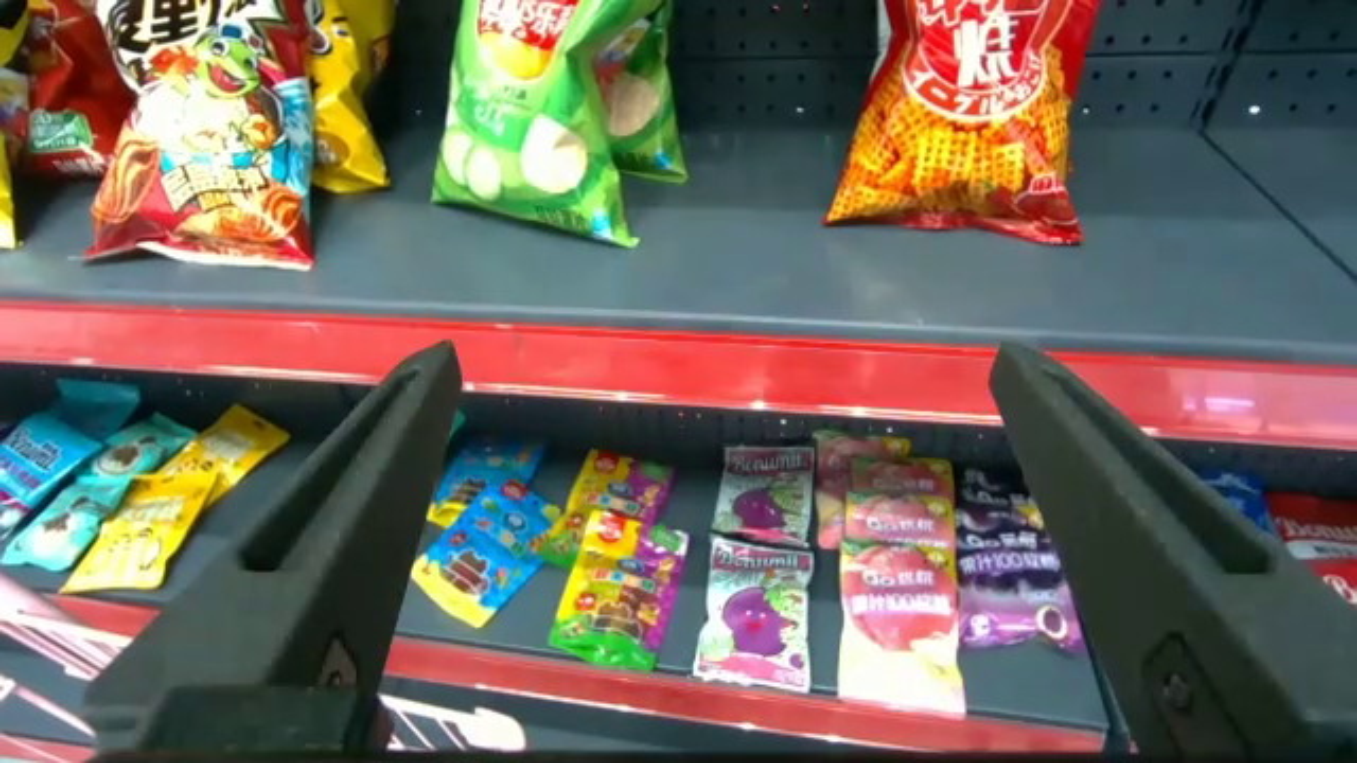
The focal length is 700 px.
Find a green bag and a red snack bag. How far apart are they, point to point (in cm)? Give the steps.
Green bag: at (524, 155), depth: about 41.7 cm
Red snack bag: at (959, 155), depth: about 39.7 cm
Gap in the image plane: about 25.2 cm
Depth gap = 41.7 - 39.7 = 2.0 cm
Distance = sqrt(gap in the image plane^2 + depth gap^2) = sqrt(25.2^2 + 2.0^2) = 25.3 cm
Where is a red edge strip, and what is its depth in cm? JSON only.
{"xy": [427, 660], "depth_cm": 68.7}
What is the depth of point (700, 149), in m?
0.559
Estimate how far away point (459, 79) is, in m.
0.437
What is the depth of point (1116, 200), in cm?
46.2
